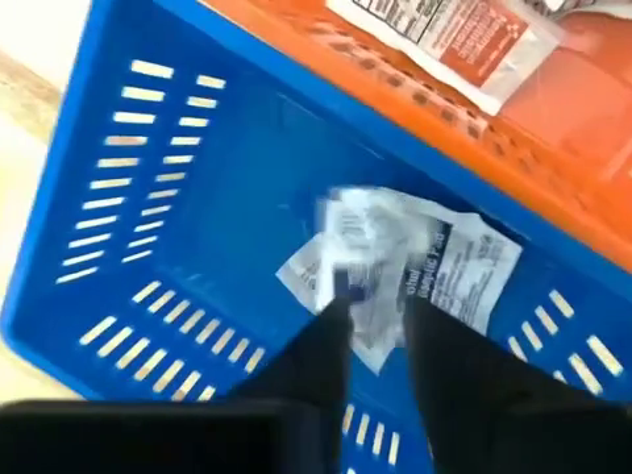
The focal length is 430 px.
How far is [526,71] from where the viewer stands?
0.116m

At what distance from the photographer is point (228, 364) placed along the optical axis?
15.7 centimetres

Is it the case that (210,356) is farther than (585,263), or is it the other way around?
(210,356)

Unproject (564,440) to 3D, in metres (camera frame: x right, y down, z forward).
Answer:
(0.025, 0.021, 0.042)

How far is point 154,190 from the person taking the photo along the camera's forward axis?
146 millimetres

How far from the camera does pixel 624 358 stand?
10.1 centimetres

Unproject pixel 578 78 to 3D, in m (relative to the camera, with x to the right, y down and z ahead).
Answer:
(0.076, -0.046, 0.120)

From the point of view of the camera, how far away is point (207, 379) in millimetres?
148

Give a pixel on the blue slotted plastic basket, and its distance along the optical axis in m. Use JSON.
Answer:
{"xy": [148, 210], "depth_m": 0.149}

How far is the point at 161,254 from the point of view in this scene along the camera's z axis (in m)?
0.170

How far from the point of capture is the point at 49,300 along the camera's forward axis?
0.132 metres

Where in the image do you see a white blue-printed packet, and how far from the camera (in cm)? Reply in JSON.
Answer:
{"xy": [358, 250], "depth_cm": 14.5}

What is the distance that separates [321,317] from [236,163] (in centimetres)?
8.3

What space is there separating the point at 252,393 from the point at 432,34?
0.360 ft

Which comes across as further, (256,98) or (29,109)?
(29,109)

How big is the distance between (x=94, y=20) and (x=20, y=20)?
0.095 meters

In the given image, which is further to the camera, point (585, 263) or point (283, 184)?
point (283, 184)

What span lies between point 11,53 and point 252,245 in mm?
116

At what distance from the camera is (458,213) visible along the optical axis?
0.454 feet
